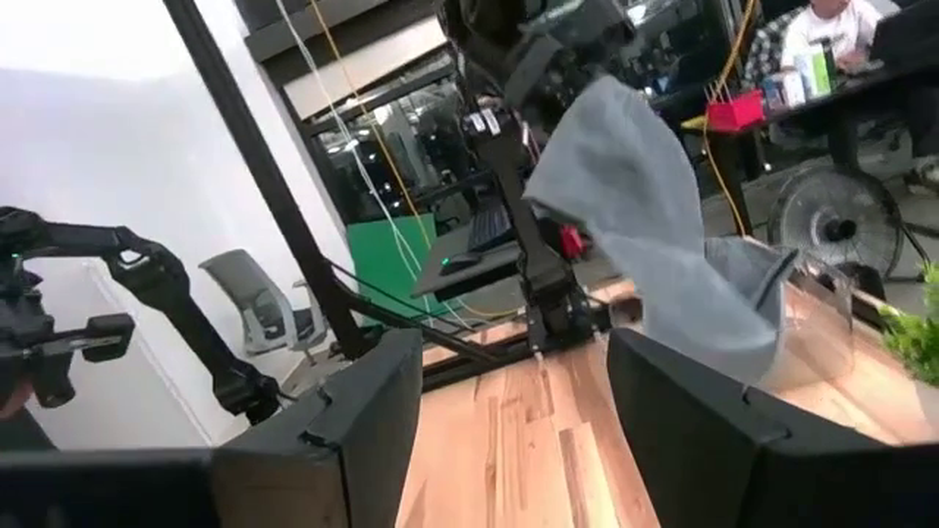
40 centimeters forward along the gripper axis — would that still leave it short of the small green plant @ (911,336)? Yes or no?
no
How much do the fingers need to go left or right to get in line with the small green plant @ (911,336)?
34.4 centimeters to the right, roughly.
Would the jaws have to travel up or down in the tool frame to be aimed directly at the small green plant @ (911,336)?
Move down.
